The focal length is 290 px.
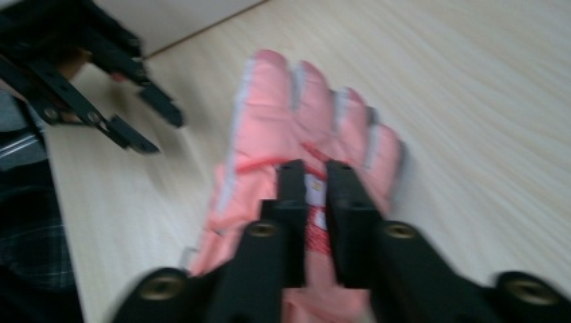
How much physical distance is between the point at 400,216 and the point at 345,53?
6.56 inches

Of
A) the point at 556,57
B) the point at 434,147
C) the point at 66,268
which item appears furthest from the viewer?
the point at 66,268

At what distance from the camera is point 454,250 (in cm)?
19.8

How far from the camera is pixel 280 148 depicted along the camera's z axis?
0.174 metres

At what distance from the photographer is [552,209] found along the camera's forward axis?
0.666 feet

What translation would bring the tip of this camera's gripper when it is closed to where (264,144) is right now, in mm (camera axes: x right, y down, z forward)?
(-21, -16, 61)

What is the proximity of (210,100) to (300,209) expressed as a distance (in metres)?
0.230

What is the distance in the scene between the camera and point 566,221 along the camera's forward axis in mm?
199

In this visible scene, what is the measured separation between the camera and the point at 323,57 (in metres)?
0.289

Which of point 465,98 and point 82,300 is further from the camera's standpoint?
point 465,98

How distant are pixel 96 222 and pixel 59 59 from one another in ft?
0.414

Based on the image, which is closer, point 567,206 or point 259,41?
point 567,206

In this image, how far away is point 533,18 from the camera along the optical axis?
282mm

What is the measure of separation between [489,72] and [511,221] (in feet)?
0.450

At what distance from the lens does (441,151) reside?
0.232 metres

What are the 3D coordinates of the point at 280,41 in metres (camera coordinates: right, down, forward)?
(-0.004, -0.126, 0.306)

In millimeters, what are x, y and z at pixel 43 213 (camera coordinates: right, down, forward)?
(-267, 58, 322)

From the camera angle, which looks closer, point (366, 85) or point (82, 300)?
point (82, 300)

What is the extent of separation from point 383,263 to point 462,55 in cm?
28.0

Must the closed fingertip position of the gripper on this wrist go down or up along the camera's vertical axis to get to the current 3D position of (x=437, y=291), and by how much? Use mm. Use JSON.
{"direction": "down", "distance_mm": 16}

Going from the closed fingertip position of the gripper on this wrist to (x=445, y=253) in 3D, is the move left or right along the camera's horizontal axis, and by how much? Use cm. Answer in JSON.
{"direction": "right", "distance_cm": 10.0}

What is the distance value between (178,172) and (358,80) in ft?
0.597

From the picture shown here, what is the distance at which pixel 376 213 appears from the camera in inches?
2.94

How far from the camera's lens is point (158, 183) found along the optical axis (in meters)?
0.247

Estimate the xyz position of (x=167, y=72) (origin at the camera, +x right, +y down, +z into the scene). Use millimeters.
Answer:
(-123, -94, 307)

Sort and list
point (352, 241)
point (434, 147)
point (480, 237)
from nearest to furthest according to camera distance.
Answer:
1. point (352, 241)
2. point (480, 237)
3. point (434, 147)

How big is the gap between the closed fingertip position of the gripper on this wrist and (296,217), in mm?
37
